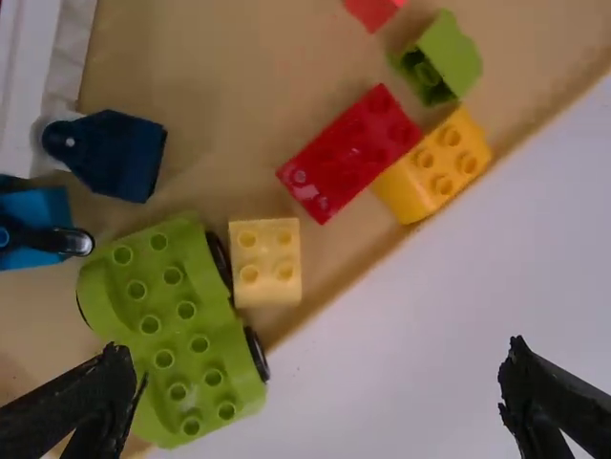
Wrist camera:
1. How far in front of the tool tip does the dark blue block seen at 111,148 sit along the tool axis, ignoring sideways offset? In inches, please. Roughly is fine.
Estimated 3 in.
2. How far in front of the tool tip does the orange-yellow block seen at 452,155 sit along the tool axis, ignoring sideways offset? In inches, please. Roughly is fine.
Estimated 4 in.
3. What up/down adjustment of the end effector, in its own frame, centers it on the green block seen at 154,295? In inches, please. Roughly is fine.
The gripper's vertical error to the green block seen at 154,295, expressed in its own frame, is 1 in down.
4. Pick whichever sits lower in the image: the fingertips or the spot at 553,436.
In the image, the spot at 553,436 appears lower than the fingertips.
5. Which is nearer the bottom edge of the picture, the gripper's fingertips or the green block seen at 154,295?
The gripper's fingertips are nearer the bottom of the picture than the green block seen at 154,295.
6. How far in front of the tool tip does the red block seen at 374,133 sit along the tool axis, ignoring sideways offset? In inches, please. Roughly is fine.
Estimated 4 in.
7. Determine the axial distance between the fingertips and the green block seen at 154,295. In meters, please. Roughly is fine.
Approximately 0.06 m.
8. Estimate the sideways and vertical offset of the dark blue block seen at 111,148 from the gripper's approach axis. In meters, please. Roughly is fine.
You'd move 0.08 m to the left and 0.04 m up.
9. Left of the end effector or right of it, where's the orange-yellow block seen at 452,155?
From what I can see, right.
